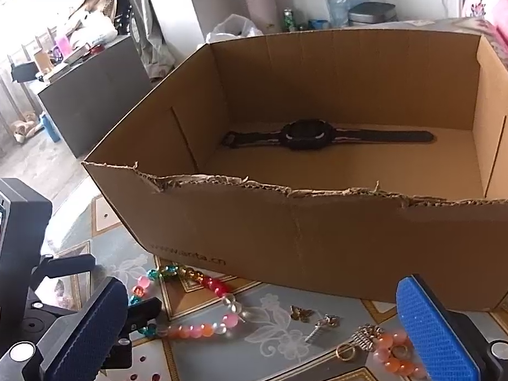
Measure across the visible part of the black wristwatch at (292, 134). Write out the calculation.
Actual size: about 22.7 cm
Endpoints: (222, 138), (418, 129)
Size in the image = sqrt((418 - 222)^2 + (138 - 129)^2) = 196 px
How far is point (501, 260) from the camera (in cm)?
14.5
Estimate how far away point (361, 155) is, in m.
0.33
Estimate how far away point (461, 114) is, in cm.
31.3
